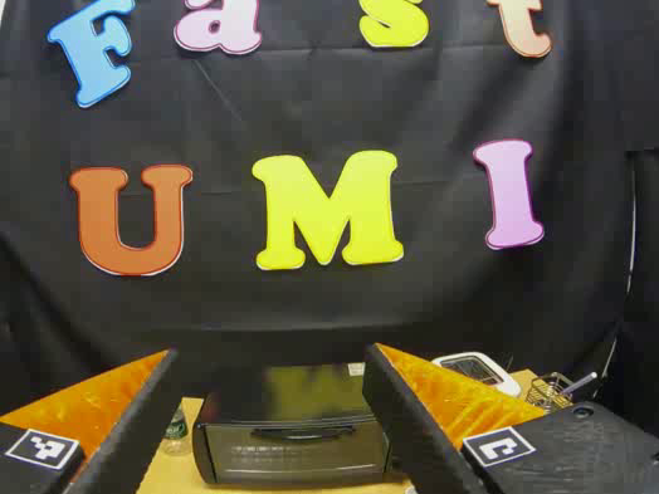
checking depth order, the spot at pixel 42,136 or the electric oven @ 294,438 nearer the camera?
The electric oven @ 294,438.
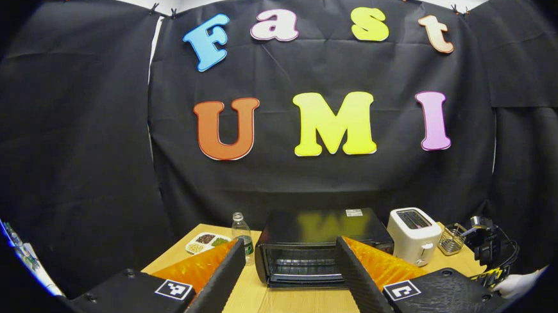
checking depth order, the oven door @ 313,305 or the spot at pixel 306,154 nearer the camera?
The oven door @ 313,305.
